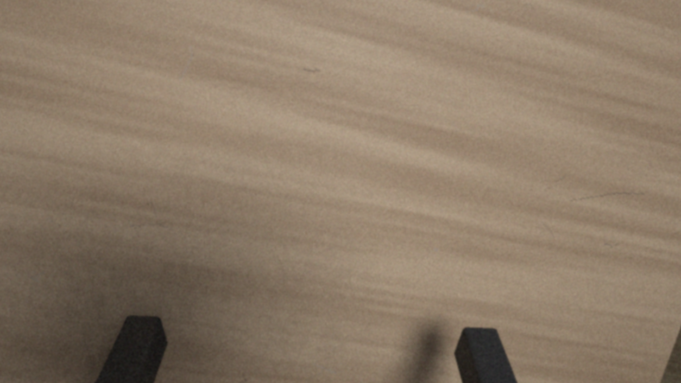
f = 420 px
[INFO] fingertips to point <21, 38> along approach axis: 3.8 centimetres.
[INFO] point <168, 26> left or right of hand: Left.
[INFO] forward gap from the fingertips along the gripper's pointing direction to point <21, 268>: 1.2 centimetres.
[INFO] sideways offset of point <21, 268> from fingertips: Left 8.0 centimetres.
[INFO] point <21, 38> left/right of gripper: Left.
